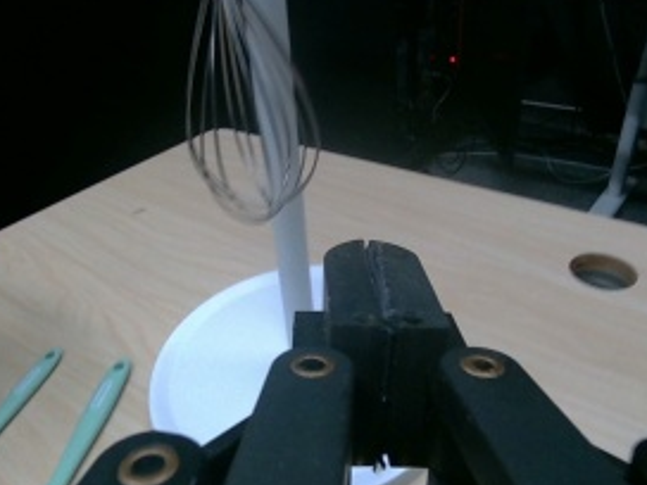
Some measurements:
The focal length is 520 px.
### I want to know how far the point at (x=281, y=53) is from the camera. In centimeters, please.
I'd say 23.5 cm.

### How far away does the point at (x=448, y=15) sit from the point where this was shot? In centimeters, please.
I'd say 194.6 cm.

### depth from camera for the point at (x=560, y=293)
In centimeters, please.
39.8 cm.

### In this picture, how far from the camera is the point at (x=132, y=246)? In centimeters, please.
51.2 cm from the camera.

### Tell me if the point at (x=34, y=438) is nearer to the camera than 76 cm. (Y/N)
Y

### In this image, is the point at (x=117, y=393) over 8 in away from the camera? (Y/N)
Y

